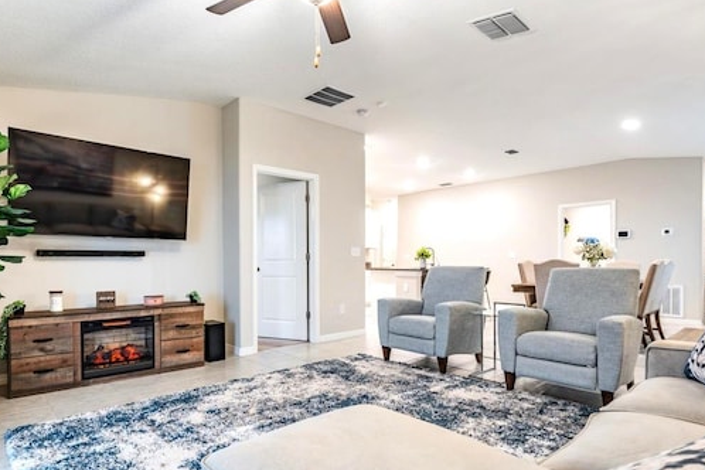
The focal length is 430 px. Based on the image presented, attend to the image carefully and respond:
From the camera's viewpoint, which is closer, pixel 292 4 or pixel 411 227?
pixel 292 4

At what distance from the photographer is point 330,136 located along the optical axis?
220 inches

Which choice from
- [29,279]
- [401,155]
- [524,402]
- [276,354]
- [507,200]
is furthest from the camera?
[507,200]

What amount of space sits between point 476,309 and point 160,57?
3.40 m

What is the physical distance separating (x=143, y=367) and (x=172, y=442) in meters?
1.80

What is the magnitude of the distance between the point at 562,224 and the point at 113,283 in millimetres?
7399

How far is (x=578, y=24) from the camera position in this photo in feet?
10.5

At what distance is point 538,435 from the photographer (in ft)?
7.71

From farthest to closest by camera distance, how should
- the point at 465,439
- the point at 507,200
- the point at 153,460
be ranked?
the point at 507,200
the point at 153,460
the point at 465,439

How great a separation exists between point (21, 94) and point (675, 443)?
4.85 m

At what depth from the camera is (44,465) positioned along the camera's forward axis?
6.55 feet

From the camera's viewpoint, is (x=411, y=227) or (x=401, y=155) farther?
(x=411, y=227)

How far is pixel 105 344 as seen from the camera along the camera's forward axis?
11.9 ft

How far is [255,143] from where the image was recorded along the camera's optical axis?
478 centimetres

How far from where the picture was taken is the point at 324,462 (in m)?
1.02

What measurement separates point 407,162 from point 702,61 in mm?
4201

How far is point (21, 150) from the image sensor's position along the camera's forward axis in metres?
3.50

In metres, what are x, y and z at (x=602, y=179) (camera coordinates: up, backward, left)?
(0.94, -7.65, -4.29)

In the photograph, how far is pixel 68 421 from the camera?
2.59m

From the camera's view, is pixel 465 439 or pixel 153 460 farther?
pixel 153 460

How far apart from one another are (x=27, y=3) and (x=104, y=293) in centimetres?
230

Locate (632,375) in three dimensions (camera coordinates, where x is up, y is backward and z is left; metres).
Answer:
(-0.93, -2.85, -1.84)

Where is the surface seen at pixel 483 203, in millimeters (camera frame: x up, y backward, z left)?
(650, -9279, -2753)
